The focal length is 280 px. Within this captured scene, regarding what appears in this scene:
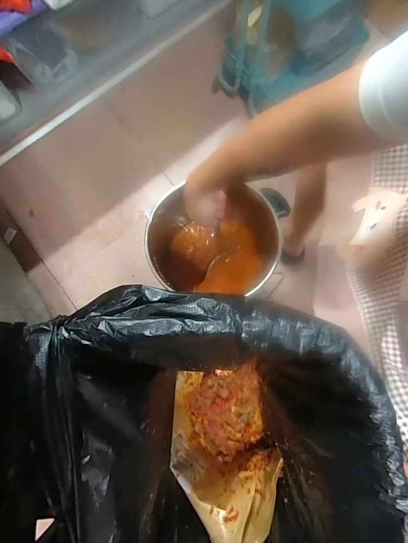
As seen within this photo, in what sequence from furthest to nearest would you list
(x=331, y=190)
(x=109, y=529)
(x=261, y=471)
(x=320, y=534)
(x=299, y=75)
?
1. (x=299, y=75)
2. (x=261, y=471)
3. (x=331, y=190)
4. (x=320, y=534)
5. (x=109, y=529)

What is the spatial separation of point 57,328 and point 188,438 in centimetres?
49.6

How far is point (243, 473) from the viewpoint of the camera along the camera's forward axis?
571mm

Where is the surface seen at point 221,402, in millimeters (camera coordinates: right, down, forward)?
(41, 295, 659)

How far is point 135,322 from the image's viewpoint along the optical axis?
0.284 metres

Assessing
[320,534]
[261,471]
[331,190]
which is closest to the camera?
[320,534]

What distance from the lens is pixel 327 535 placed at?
0.319 meters

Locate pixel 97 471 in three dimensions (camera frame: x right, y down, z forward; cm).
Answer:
(-10.2, 19.2, 28.6)

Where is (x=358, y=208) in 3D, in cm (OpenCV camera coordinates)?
(28.0, -11.7, 50.0)

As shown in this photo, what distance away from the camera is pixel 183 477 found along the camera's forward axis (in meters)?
0.562

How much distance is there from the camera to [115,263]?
0.939m

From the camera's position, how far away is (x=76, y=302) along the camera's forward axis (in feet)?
3.123

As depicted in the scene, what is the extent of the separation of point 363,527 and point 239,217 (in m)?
0.614

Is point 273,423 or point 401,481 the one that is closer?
point 401,481

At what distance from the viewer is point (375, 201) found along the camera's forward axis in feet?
1.576

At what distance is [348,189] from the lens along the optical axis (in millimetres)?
502

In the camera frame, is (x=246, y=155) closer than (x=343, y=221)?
Yes

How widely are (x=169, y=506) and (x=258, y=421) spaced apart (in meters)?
0.237

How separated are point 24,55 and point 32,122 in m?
0.223

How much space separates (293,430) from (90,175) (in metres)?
1.003

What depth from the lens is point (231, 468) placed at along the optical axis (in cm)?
61.3

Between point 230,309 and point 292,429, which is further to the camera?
point 292,429

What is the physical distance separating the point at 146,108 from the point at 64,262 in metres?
0.630
